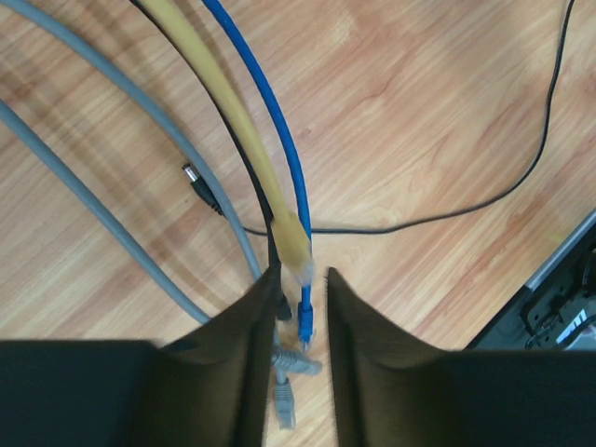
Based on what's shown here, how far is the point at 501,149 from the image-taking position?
0.965 feet

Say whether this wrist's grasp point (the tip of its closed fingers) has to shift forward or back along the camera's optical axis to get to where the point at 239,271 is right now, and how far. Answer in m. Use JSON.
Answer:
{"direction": "forward", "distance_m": 0.083}

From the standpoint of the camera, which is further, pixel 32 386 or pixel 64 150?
pixel 64 150

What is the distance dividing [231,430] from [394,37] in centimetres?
24.0

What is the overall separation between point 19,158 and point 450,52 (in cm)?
26.5

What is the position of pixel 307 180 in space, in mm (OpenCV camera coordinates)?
(2, -29, 234)

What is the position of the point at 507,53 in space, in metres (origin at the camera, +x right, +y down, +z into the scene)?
(0.153, -0.130, 0.271)

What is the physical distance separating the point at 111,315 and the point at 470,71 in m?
0.289

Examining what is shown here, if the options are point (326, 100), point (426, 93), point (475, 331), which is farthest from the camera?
point (475, 331)

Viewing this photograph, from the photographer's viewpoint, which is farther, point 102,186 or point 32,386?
point 102,186

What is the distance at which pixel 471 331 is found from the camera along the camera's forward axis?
34.2 centimetres

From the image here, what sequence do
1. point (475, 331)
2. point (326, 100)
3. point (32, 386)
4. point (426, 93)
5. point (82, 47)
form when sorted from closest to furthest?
point (32, 386), point (82, 47), point (326, 100), point (426, 93), point (475, 331)

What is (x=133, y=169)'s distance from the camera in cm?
19.2

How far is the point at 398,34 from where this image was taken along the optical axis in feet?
0.759

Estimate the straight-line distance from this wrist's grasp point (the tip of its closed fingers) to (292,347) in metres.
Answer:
0.133

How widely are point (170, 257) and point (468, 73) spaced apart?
241 mm

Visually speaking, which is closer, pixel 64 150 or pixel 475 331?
pixel 64 150

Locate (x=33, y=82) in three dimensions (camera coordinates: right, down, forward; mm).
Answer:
(-125, -66, 166)

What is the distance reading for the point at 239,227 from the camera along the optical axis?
0.209m

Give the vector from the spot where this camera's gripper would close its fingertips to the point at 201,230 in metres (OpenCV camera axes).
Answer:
(-0.060, -0.018, 0.066)

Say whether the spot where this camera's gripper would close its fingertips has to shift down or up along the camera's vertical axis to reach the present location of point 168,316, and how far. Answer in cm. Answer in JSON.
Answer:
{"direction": "down", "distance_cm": 3.4}

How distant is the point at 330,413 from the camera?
11.69 inches

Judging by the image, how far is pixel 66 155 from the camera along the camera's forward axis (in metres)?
0.178

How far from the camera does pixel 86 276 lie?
0.644ft

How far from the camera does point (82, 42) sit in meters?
0.166

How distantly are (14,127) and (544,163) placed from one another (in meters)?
0.378

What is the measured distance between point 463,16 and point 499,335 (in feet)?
0.938
